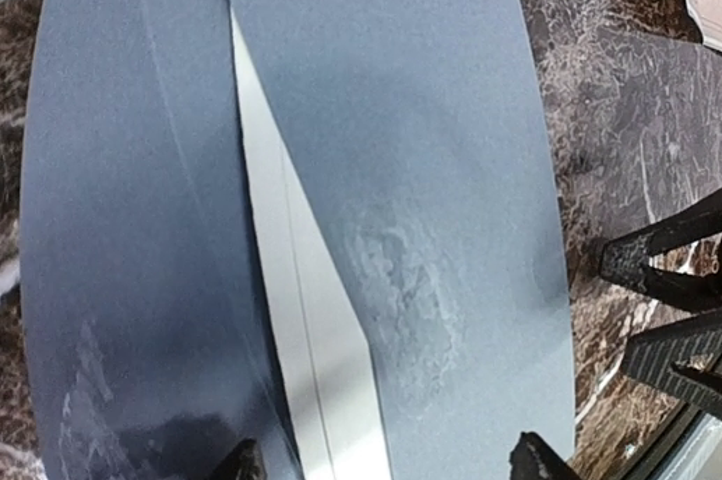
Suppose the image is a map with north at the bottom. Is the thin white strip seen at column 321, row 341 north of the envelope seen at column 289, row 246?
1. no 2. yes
2
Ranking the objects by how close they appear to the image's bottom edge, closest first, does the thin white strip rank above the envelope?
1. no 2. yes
2
